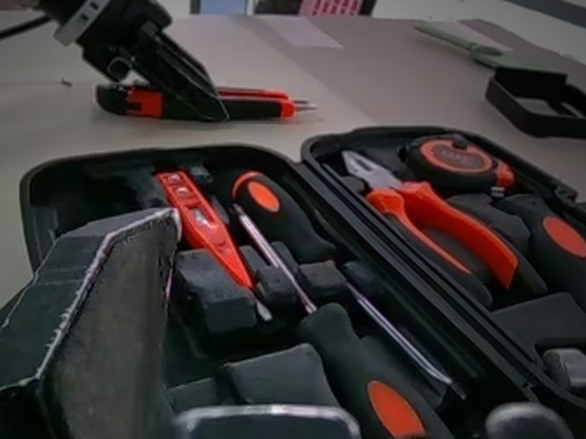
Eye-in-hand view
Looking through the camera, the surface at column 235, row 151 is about 0.39 meters away.
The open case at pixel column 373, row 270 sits 0.31 meters from the camera.
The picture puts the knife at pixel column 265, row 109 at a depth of 0.51 meters.
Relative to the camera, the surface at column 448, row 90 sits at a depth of 0.64 meters.
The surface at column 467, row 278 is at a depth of 0.30 meters.
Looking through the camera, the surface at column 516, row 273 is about 0.32 meters away.
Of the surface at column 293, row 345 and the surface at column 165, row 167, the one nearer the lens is the surface at column 293, row 345.
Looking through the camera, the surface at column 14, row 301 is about 0.07 meters away.
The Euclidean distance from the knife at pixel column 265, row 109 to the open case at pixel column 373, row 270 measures 0.24 meters.
